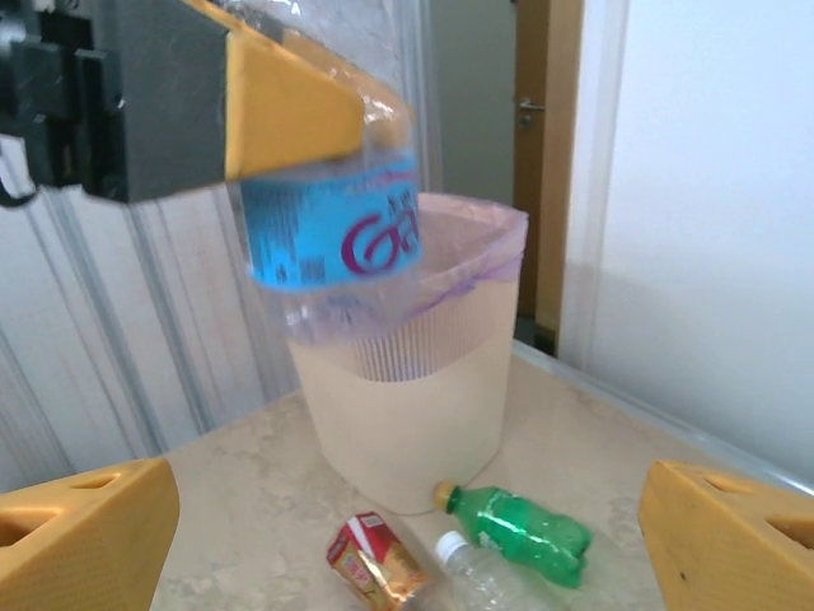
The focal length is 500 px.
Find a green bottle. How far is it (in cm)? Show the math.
Position in the image: (541, 540)
Edges: (437, 487), (587, 562)
Size in pixels = sqrt((587 - 437)^2 + (562 - 487)^2) = 168 px
Real size ≈ 16.3 cm
Distance = focal length * real size / size in pixels = 500 * 16.3 / 168 = 48.5 cm
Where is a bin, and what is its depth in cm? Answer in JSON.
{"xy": [405, 404], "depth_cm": 48.7}
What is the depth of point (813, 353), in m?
0.58
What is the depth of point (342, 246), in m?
0.17
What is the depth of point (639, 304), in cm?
74.2
